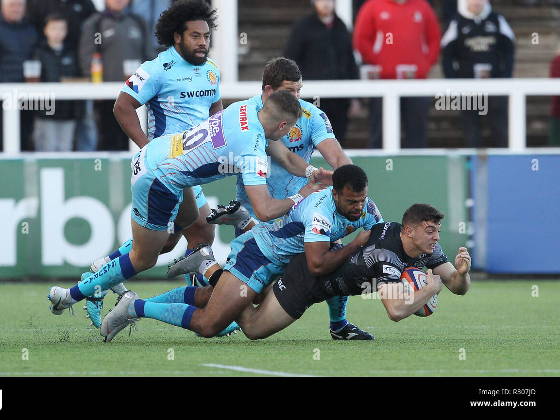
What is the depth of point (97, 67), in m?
12.406
